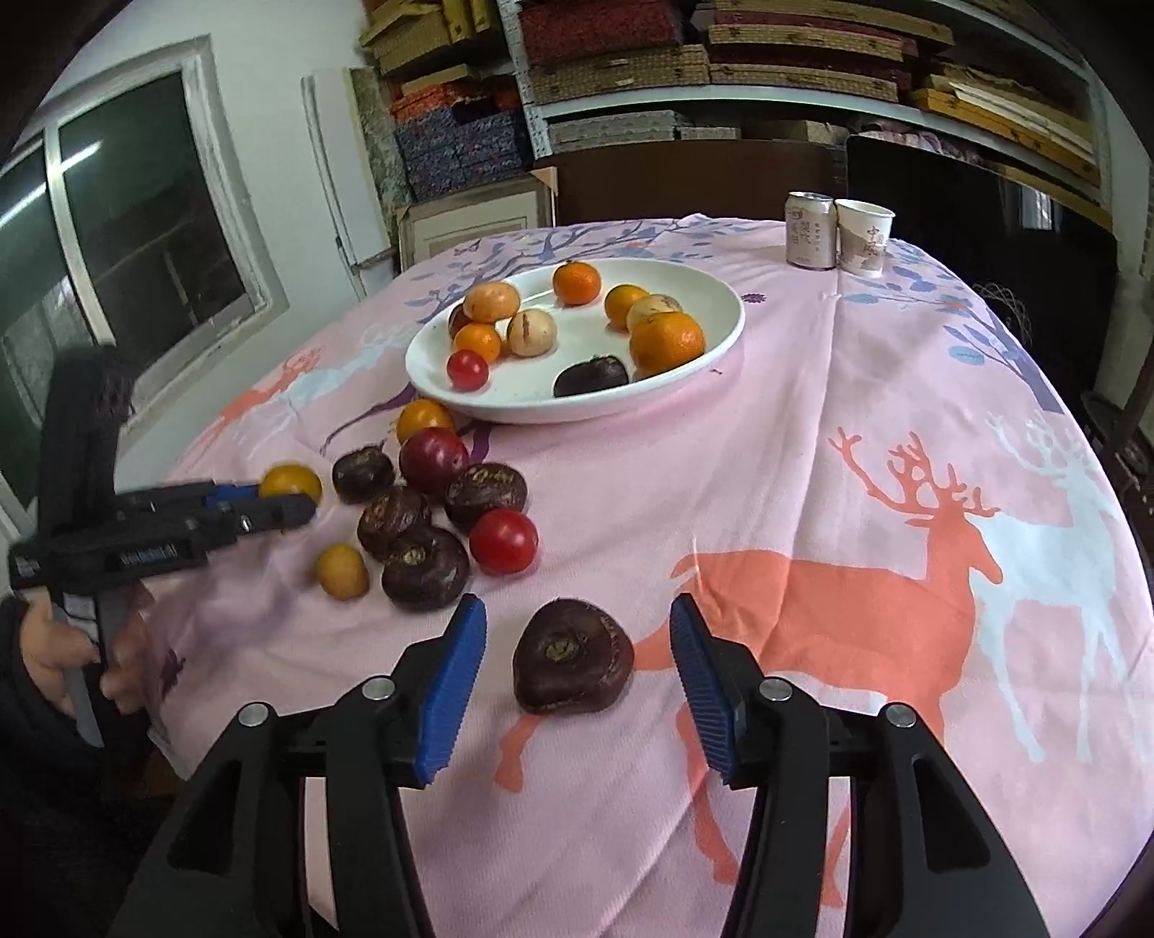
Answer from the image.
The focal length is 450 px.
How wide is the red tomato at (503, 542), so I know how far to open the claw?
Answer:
1 in
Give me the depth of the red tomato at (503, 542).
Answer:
7 in
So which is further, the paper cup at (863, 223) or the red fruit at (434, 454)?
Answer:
the paper cup
